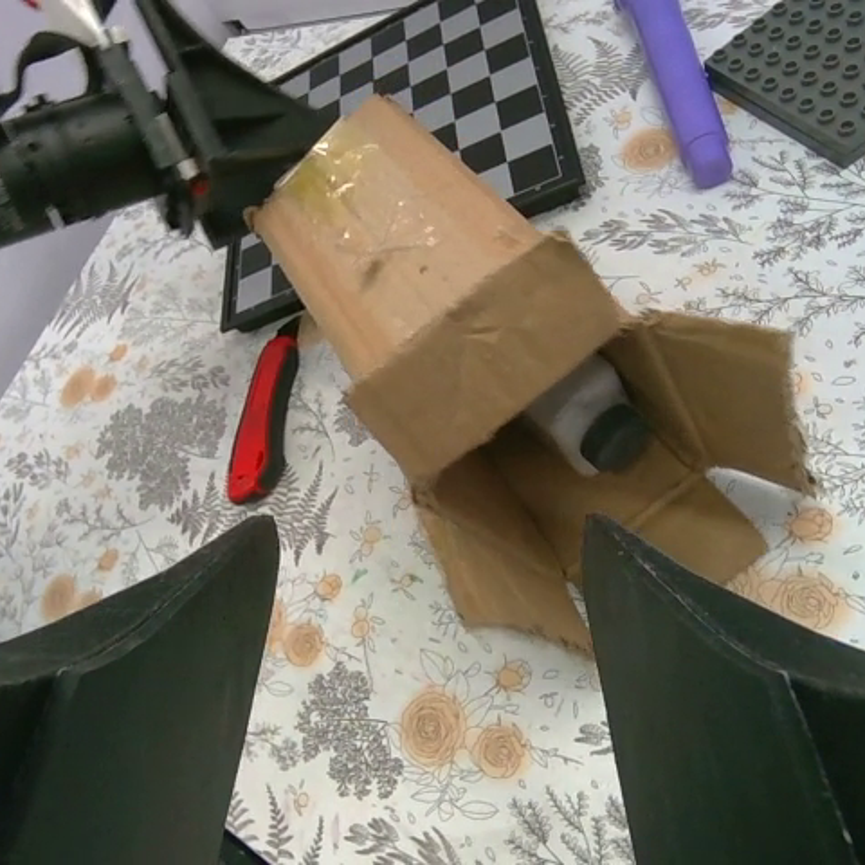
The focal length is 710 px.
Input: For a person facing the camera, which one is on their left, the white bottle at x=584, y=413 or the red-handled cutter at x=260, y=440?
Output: The white bottle
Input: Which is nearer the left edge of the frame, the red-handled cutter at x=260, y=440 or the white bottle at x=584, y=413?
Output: The red-handled cutter
